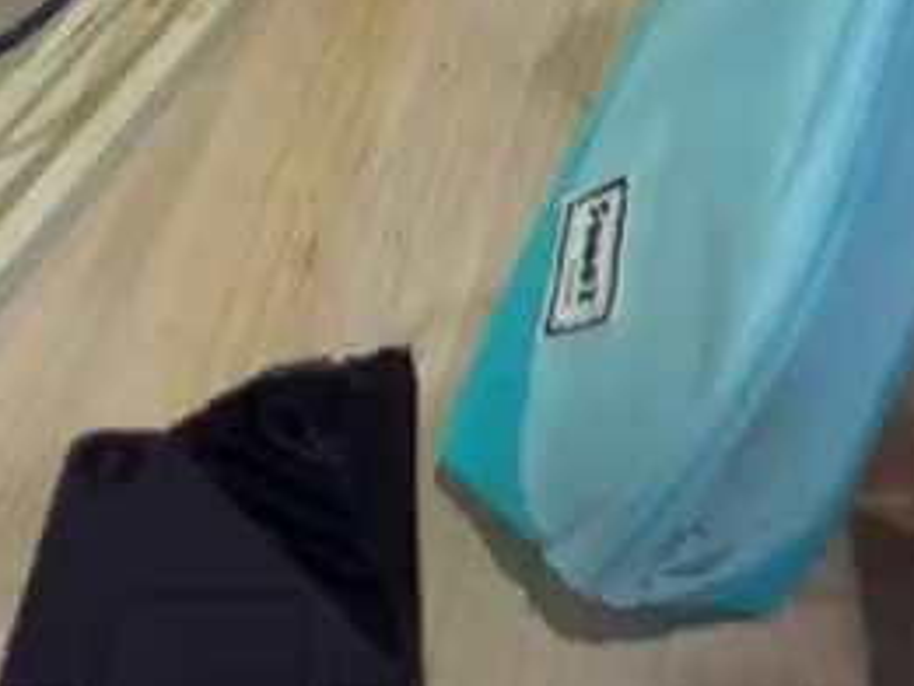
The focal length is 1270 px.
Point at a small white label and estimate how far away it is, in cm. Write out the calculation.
Pixel: (593, 222)
Endpoints: (578, 330), (596, 188)
Size in pixels = sqrt((596 - 578)**2 + (330 - 188)**2) = 143 px
True size ~ 2.7 cm
Depth = focal length * true size / size in pixels = 1270 * 2.7 / 143 = 24.0 cm
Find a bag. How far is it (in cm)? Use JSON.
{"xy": [688, 372], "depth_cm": 20.4}
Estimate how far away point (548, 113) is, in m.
0.328
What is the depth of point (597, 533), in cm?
21.5
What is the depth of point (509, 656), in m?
0.253
